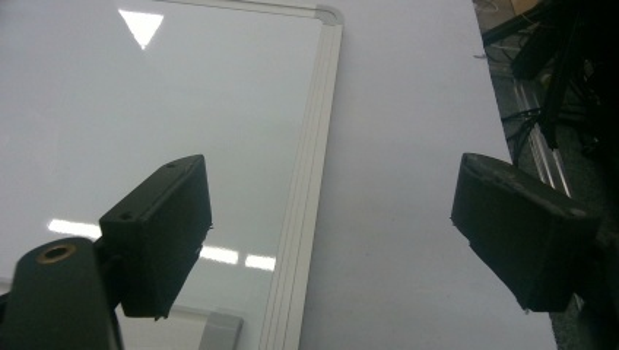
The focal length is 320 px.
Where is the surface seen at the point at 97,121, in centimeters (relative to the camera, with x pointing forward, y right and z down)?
(20.6, -13.9, -3.5)

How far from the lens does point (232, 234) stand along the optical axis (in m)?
0.168

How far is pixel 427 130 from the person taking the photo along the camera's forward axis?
0.213m

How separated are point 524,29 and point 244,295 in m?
1.088

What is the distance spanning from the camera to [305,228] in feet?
0.542

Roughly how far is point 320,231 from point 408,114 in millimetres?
107

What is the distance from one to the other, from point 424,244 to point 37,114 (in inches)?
10.06

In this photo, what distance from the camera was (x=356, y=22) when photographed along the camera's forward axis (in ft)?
0.905

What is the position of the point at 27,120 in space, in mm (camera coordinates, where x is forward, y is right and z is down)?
(204, -183, -35)

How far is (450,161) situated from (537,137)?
928 millimetres

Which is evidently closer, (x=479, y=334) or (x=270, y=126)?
(x=479, y=334)

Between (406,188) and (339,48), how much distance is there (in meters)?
0.122

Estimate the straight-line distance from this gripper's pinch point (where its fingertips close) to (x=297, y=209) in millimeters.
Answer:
62

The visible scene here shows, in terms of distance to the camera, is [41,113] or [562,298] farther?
[41,113]

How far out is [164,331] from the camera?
142mm

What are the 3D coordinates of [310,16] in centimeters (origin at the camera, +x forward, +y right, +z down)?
(27.3, 0.1, -13.7)

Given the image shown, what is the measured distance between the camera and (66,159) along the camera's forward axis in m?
0.189

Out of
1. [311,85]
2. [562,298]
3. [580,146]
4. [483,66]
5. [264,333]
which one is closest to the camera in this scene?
[562,298]

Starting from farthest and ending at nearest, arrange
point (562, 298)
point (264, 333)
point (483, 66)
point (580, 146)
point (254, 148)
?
point (580, 146), point (483, 66), point (254, 148), point (264, 333), point (562, 298)

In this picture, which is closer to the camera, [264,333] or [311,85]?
[264,333]

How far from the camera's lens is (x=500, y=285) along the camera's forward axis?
6.30 inches

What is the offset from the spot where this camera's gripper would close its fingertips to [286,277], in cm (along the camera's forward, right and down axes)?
(4.0, -1.9, 4.3)

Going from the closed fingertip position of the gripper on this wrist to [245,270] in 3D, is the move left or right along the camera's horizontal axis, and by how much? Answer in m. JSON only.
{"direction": "left", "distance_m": 0.040}

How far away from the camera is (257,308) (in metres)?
0.149

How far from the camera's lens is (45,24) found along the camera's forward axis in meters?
0.256

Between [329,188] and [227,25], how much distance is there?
176mm

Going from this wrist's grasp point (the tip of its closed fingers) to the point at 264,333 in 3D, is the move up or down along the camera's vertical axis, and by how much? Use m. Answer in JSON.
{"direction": "down", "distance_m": 0.064}
